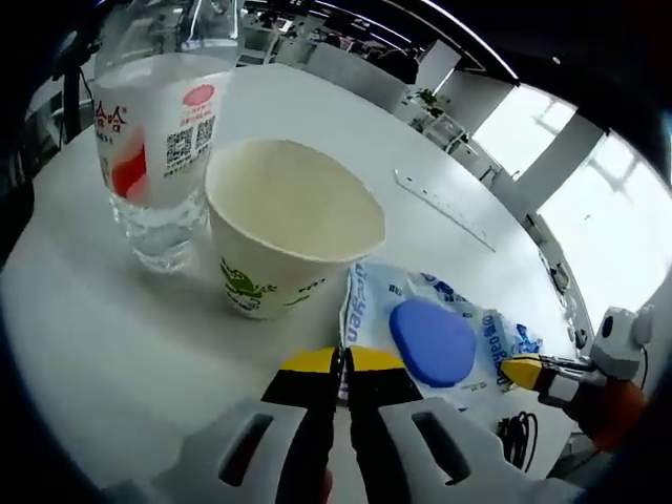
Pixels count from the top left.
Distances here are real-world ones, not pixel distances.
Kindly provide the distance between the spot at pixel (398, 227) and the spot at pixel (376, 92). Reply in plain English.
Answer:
Measured point to point, the spot at pixel (398, 227) and the spot at pixel (376, 92) are 79.3 centimetres apart.
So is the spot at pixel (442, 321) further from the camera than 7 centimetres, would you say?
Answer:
yep
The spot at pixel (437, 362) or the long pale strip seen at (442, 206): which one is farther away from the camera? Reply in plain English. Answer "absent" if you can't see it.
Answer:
Comparing the long pale strip seen at (442, 206) and the spot at pixel (437, 362), the more distant object is the long pale strip seen at (442, 206).
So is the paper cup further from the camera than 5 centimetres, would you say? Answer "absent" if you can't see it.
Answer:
yep
